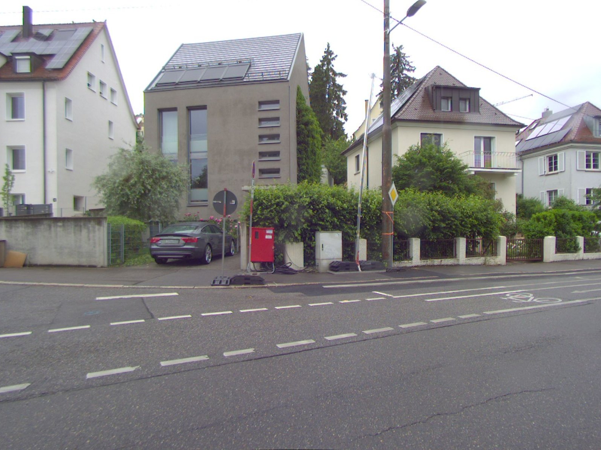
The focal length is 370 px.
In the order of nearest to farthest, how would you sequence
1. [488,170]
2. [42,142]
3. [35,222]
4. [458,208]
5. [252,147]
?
[35,222]
[458,208]
[252,147]
[42,142]
[488,170]

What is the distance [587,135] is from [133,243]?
36.2 metres

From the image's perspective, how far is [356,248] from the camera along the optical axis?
12313mm

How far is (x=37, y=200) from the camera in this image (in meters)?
21.8

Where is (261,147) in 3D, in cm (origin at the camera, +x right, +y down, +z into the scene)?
(-194, -375, 1856)

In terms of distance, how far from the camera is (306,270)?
1128cm

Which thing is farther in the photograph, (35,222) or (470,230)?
(470,230)

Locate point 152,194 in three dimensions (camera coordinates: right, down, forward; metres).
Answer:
(-5.85, -1.15, 14.58)

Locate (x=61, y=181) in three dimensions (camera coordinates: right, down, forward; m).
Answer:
(-14.52, -2.52, 22.33)

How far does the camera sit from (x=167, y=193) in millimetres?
15959

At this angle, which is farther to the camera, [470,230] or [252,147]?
[252,147]

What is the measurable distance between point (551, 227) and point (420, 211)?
31.4ft

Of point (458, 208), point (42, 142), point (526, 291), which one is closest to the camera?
point (526, 291)

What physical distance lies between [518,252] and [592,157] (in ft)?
67.6

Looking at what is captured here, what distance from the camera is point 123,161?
14352 mm

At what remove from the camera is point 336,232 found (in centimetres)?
1158

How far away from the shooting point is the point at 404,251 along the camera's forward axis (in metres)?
13.8

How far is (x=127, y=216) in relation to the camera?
13.6 m

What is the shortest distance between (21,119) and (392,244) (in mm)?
22518

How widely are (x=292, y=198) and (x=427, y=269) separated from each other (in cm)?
487

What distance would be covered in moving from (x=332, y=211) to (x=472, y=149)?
17.1 m

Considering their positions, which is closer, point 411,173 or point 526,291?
point 526,291

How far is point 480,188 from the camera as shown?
64.7 feet
